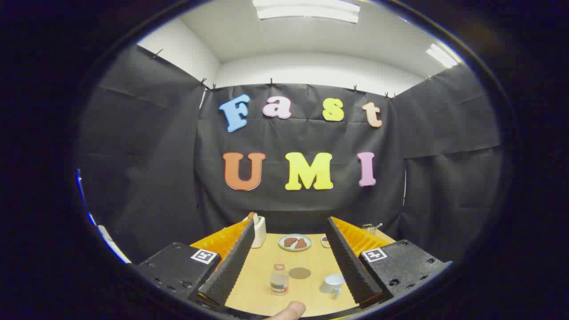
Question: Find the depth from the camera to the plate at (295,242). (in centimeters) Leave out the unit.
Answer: 76.8

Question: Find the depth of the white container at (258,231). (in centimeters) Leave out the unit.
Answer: 72.3

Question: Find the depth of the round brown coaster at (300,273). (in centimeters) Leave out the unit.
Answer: 47.0

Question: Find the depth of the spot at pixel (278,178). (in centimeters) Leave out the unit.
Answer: 103.1

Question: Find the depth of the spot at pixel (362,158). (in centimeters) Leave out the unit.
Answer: 106.2

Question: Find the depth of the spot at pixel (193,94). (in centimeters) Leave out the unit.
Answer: 94.3

